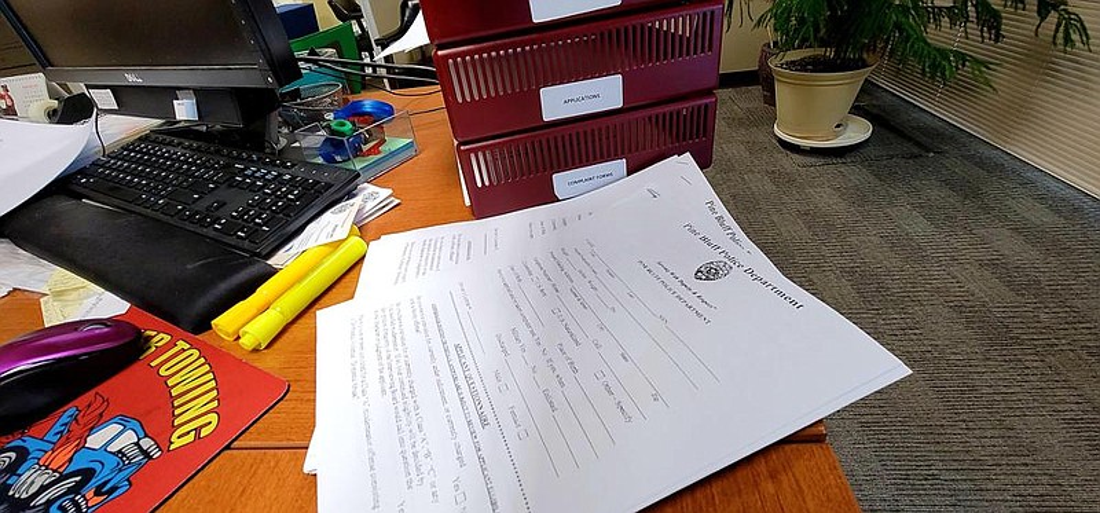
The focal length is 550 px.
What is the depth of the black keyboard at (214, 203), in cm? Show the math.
Edges: (77, 172), (319, 215)
True size: about 26.7 cm
Apparent size = sqrt((319 - 77)^2 + (215 - 172)^2) = 246 px
Depth = focal length * true size / apparent size = 550 * 26.7 / 246 = 59.7 cm
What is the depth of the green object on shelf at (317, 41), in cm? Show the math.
Edges: (292, 50), (359, 50)
True size: about 13.3 cm
Apparent size = 359 - 292 = 67 px
Depth = focal length * true size / apparent size = 550 * 13.3 / 67 = 109.2 cm
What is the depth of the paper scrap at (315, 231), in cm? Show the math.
Edges: (269, 264), (361, 199)
True size: about 10.9 cm
Apparent size = sqrt((361 - 269)^2 + (264 - 199)^2) = 113 px
Depth = focal length * true size / apparent size = 550 * 10.9 / 113 = 53.1 cm
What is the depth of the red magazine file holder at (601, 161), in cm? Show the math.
Edges: (459, 181), (715, 128)
True size: about 25.2 cm
Apparent size = sqrt((715 - 459)^2 + (181 - 128)^2) = 261 px
Depth = focal length * true size / apparent size = 550 * 25.2 / 261 = 53.1 cm
